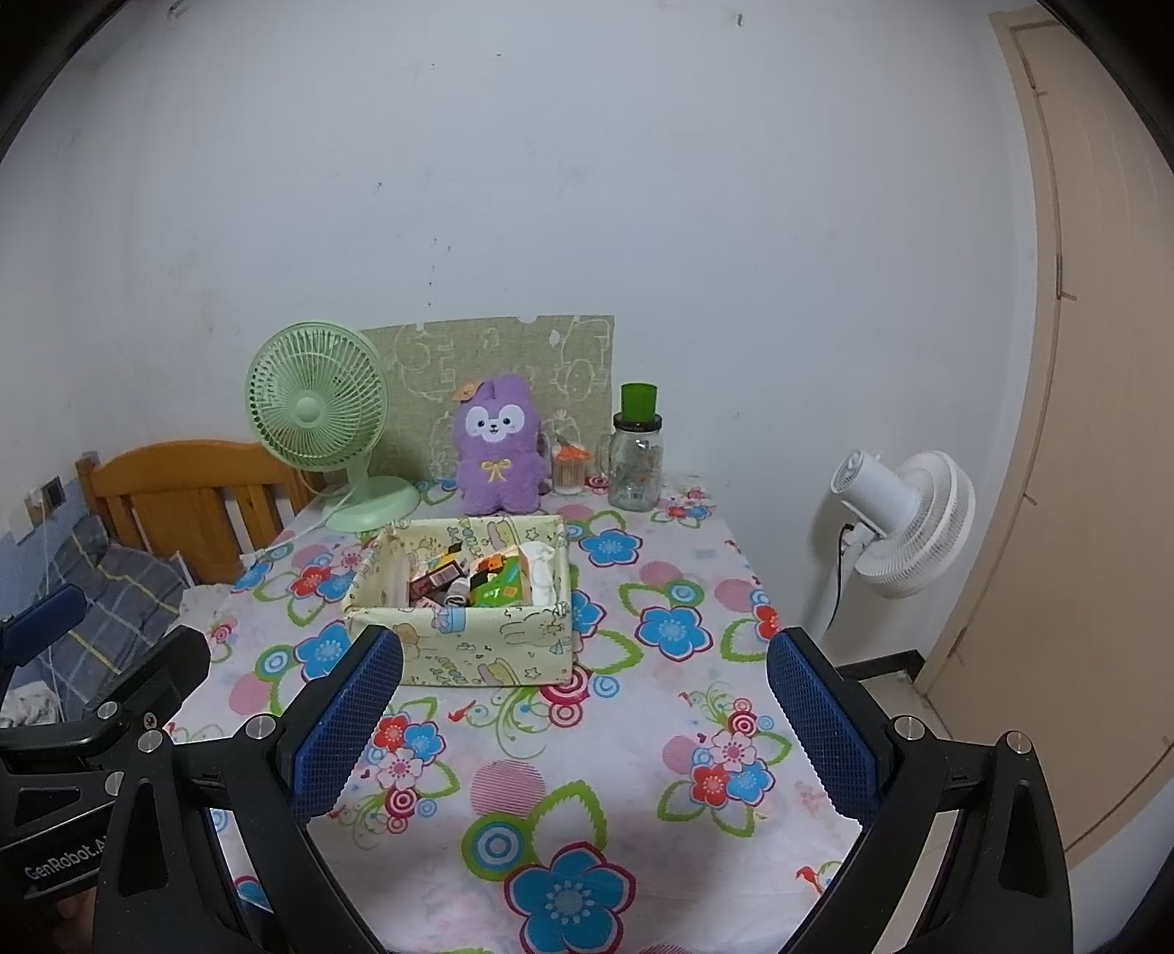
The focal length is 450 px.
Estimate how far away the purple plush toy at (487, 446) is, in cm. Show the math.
Actual size ≈ 12.5 cm
Endpoints: (457, 450), (537, 441)
Size in pixels = √((537 - 457)² + (450 - 441)²) = 81 px
Distance = focal length · actual size / size in pixels = 450 · 12.5 / 81 = 69.4 cm
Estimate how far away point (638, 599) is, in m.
0.507
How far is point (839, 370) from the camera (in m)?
0.738
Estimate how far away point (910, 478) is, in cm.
68.3
